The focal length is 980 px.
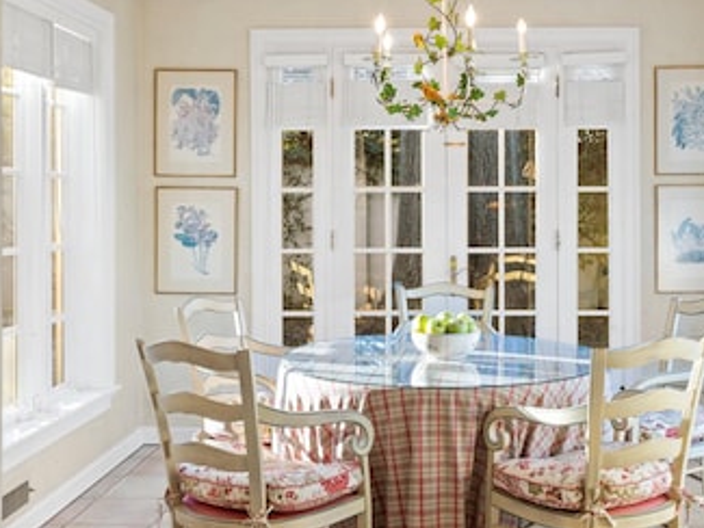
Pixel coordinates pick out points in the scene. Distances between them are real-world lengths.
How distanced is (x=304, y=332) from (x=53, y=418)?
61.8 inches

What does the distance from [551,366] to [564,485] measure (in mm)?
670

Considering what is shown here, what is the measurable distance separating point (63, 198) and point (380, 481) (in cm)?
253

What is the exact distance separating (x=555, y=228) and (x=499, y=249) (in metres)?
0.34

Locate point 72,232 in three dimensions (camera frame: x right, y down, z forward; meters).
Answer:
(-1.40, -0.16, 5.05)

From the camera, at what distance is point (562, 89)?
5.38 metres

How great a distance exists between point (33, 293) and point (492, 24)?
2.79 m

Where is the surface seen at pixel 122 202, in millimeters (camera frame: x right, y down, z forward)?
(-1227, -337, 5373)

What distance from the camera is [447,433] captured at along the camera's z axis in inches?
126

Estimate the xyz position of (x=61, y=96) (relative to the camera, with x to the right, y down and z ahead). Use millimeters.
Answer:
(-1435, -839, 4966)

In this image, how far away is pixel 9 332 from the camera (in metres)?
4.43

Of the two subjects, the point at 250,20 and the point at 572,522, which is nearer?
the point at 572,522

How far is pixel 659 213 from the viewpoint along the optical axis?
5.34m

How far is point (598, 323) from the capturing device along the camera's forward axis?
215 inches

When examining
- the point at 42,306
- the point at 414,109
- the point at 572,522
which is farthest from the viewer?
the point at 42,306

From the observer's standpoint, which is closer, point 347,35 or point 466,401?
point 466,401

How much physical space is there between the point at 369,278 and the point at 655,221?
1648 mm

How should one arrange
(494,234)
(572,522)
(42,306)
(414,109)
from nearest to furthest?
(572,522)
(414,109)
(42,306)
(494,234)

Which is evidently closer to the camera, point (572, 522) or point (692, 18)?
point (572, 522)

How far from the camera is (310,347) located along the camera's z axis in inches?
160

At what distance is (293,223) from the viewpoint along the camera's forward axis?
18.4 feet

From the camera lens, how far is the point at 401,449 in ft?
10.6

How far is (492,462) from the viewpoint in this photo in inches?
124
